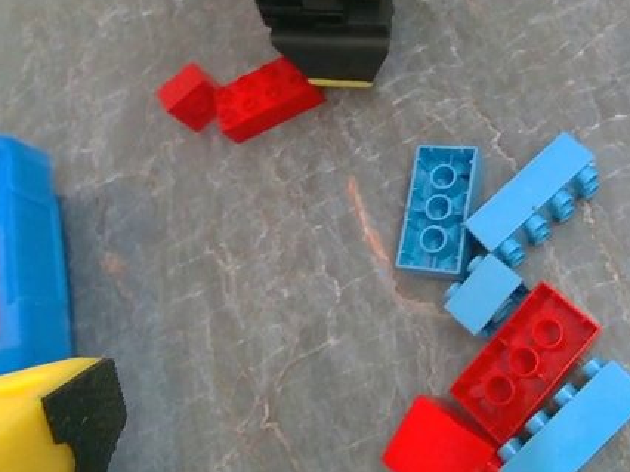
Query: How far across, left or right, is the blue brick near (561, 176) from the jaws?
Result: Should be 7.1 centimeters right.
Query: How far must you still advance to be level with the blue brick near (561, 176)?
Result: Approx. 16.5 centimeters.
